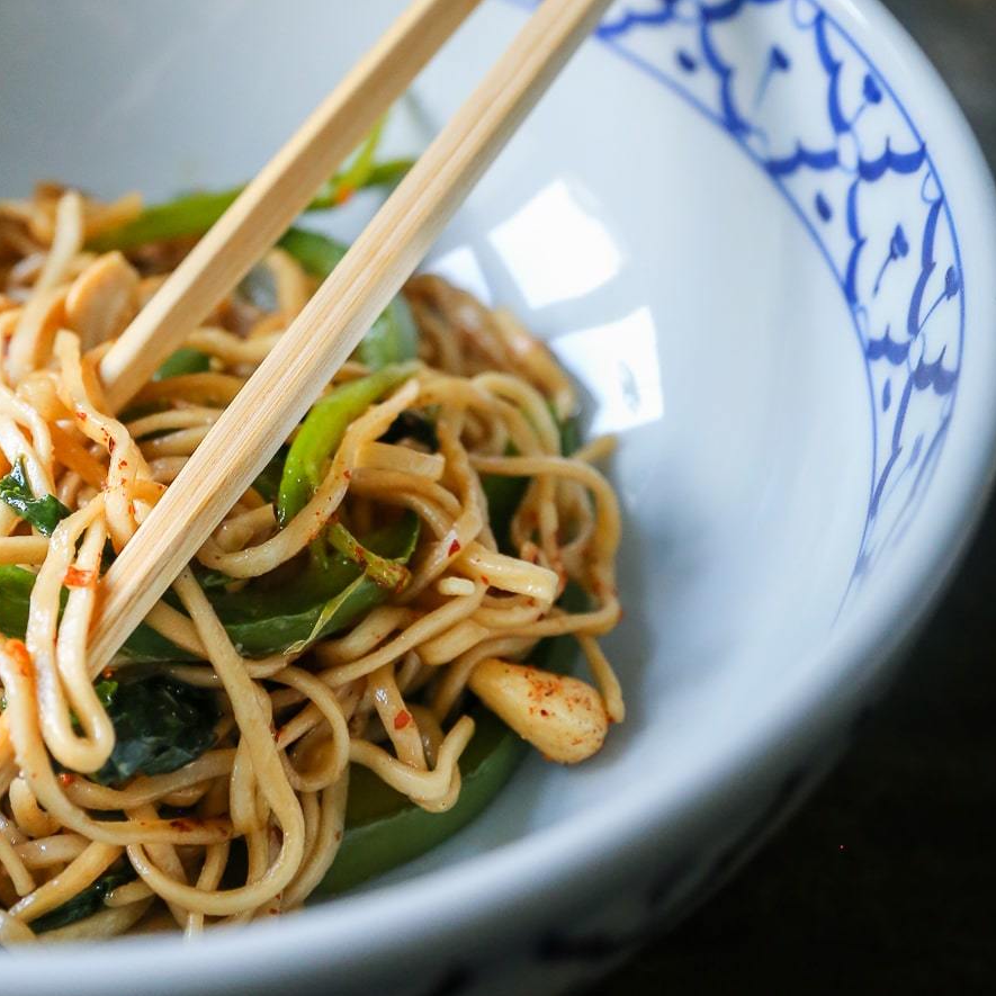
The green vegetable strip @ (220, 203) appears at a camera distance of 0.361 m.
The bamboo chopstick @ (445, 180) appears at a camera distance of 0.318 m.
The scene depth at the spinach leaf @ (156, 725) is 0.298 m.
The camera is separated from the surface at (819, 11) by 0.333 m.
The surface at (815, 33) has a depth from the camera of 0.334 m.
